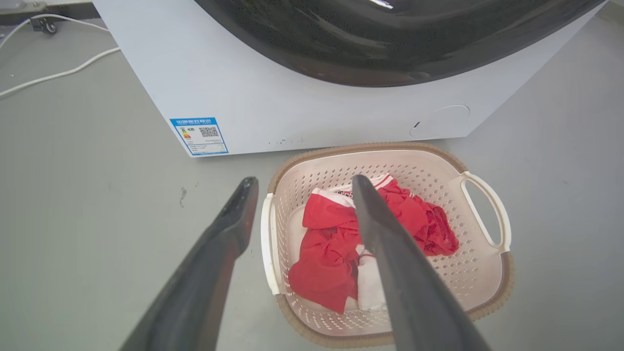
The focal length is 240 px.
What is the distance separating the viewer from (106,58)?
0.674 meters

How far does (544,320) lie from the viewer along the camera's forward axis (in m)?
0.398

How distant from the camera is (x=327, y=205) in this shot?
0.380 m

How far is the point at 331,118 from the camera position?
1.411 ft

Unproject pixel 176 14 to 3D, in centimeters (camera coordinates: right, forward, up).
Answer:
(-13.7, 24.0, 15.8)

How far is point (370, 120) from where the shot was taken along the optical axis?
45.2cm

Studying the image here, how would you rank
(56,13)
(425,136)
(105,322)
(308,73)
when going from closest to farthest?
(308,73), (105,322), (425,136), (56,13)

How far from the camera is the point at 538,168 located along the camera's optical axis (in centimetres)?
56.6

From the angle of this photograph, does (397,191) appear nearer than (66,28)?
Yes

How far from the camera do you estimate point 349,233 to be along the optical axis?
367 mm

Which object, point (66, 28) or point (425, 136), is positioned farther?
point (66, 28)

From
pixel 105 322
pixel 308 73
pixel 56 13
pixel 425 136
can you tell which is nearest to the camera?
pixel 308 73

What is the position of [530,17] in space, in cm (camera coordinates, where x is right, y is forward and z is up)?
(24.4, 24.8, 16.7)

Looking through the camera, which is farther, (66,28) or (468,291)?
(66,28)

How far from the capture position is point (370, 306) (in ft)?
1.187

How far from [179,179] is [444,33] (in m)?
0.514

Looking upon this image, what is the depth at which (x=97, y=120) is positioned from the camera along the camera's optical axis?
0.564m

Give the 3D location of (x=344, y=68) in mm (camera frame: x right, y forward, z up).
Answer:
(41, 285, 119)

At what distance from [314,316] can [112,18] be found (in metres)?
0.428

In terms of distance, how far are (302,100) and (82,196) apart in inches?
19.23

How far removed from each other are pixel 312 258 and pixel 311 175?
5.04 inches

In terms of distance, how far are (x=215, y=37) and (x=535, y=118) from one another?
838 mm

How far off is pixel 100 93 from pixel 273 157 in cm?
50.6
